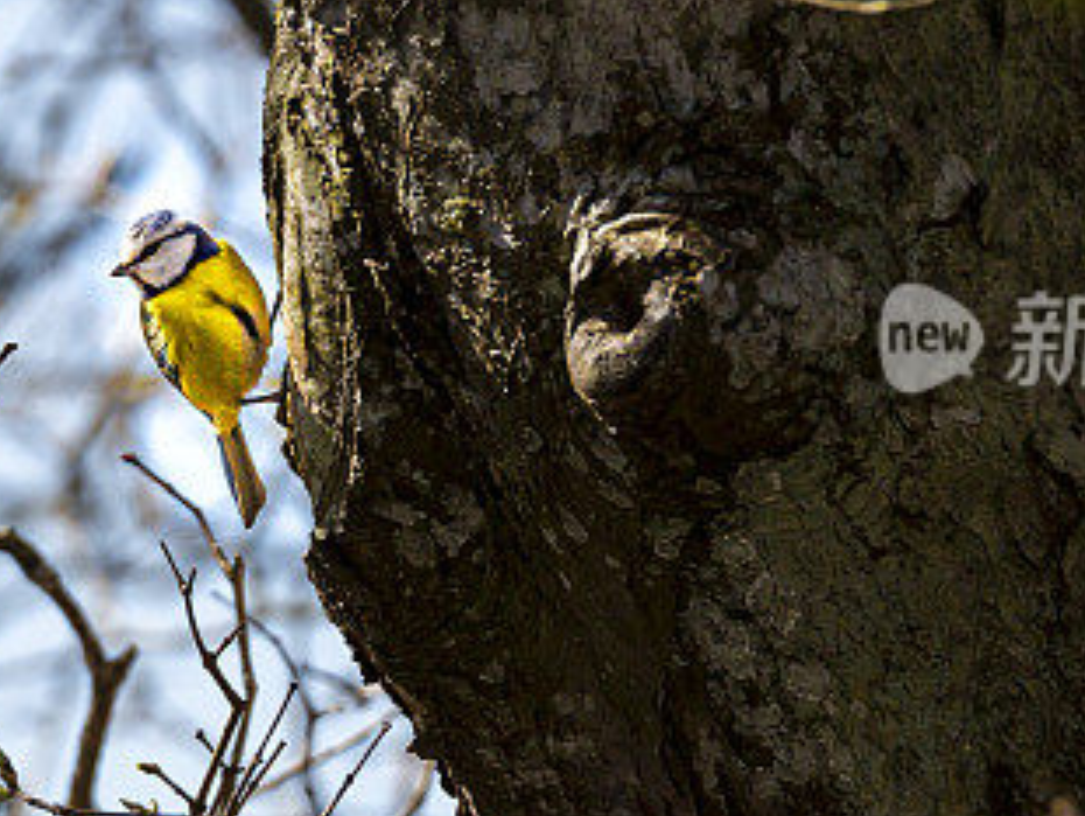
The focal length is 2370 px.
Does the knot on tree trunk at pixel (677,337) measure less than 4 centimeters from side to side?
no
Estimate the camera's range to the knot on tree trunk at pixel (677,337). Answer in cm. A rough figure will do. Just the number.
81
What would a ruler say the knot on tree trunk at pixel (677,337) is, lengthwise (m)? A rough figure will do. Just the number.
0.10
